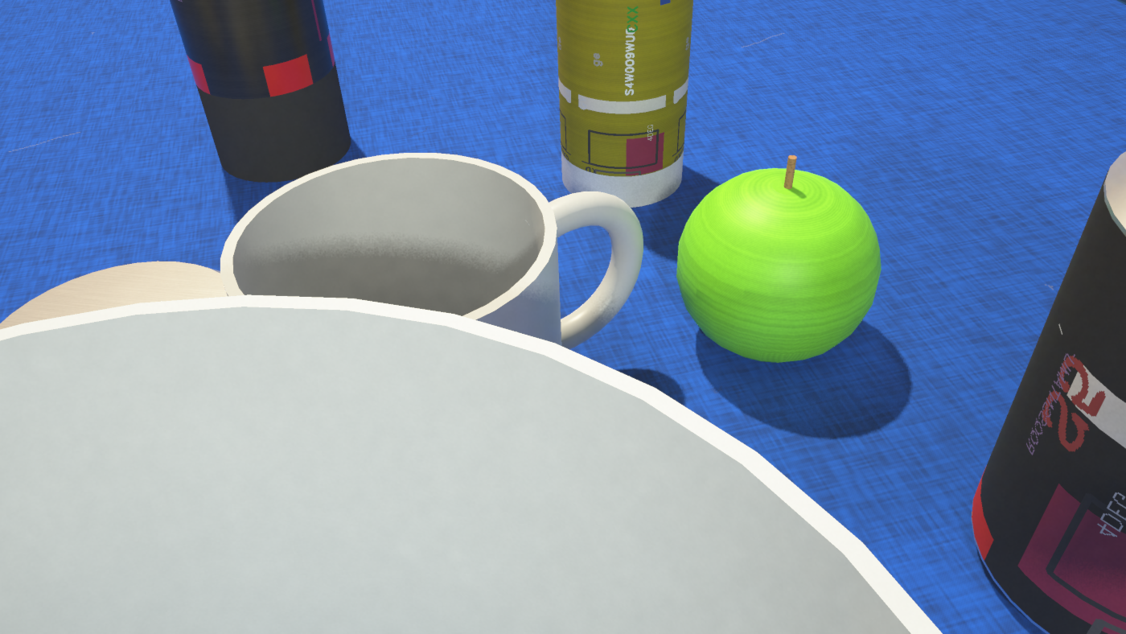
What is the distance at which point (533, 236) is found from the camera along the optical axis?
248 mm

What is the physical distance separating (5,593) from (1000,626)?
22.0 centimetres

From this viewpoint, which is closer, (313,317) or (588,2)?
(313,317)

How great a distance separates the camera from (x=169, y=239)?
36.4 centimetres

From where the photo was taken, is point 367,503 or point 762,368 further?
point 762,368

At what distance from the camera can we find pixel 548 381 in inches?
5.32

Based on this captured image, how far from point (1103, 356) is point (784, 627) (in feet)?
0.332

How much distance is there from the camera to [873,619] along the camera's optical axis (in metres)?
0.102

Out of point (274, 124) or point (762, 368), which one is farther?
point (274, 124)

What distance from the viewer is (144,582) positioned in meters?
0.178

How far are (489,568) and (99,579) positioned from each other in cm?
7.5

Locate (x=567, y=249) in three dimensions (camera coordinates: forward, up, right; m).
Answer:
(0.351, 0.027, 0.002)

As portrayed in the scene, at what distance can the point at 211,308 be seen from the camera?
14.3 cm

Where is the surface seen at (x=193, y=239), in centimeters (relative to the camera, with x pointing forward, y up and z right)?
(36.4, 3.2, -15.0)

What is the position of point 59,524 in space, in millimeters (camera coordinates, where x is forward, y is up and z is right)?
(162, -38, -91)

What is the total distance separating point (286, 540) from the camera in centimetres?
17.9

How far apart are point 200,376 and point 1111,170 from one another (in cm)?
18.1

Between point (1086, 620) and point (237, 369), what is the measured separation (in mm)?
192

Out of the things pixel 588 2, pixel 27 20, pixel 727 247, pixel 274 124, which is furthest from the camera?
pixel 27 20

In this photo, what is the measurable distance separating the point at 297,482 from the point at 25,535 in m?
0.048

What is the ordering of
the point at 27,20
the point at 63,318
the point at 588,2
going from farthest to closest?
the point at 27,20
the point at 588,2
the point at 63,318

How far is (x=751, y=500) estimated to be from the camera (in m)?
0.116

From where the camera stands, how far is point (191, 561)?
0.178m
